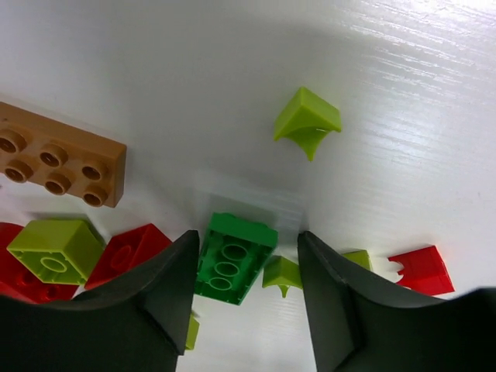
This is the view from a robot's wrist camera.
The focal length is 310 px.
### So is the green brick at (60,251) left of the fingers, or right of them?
left

